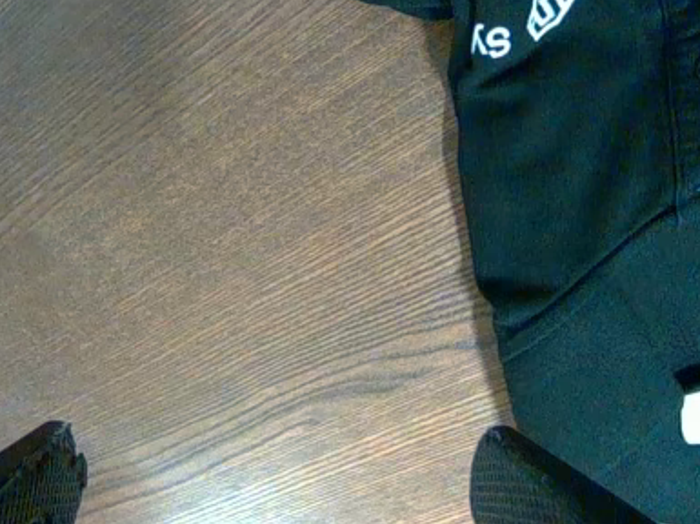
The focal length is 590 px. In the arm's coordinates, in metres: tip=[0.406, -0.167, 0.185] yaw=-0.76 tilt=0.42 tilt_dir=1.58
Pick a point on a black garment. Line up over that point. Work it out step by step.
Black garment: pixel (657, 55)
Where the gripper would land: (398, 261)
Error right in the image: about 0.096 m
Error up in the image: about 0.089 m
Image right, in the arm's axes = (cos(yaw), sin(yaw)) = (cos(-0.76), sin(-0.76)) = (0.725, -0.689)
Image up, in the arm's axes = (-sin(yaw), cos(yaw)) = (0.689, 0.725)
Move = error right * image right + error up * image up = 0.096 * (0.725, -0.689) + 0.089 * (0.689, 0.725) = (0.131, -0.002) m
Goal = tip + move = (0.406, -0.167) + (0.131, -0.002) = (0.537, -0.169) m
Distance to move = sqrt(0.131^2 + (-0.002)^2) = 0.131 m
Lined up already (within 0.02 m)? 0.131 >= 0.02, so no
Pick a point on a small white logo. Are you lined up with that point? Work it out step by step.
Small white logo: pixel (553, 2)
Where the gripper would land: (398, 261)
Error right in the image: about 0.058 m
Error up in the image: about 0.107 m
Image right, in the arm's axes = (cos(yaw), sin(yaw)) = (cos(-0.76), sin(-0.76)) = (0.725, -0.689)
Image up, in the arm's axes = (-sin(yaw), cos(yaw)) = (0.689, 0.725)
Move = error right * image right + error up * image up = 0.058 * (0.725, -0.689) + 0.107 * (0.689, 0.725) = (0.116, 0.038) m
Goal = tip + move = (0.406, -0.167) + (0.116, 0.038) = (0.522, -0.129) m
Distance to move = sqrt(0.116^2 + 0.038^2) = 0.122 m
Lined up (within 0.02 m)? 0.122 >= 0.02, so no
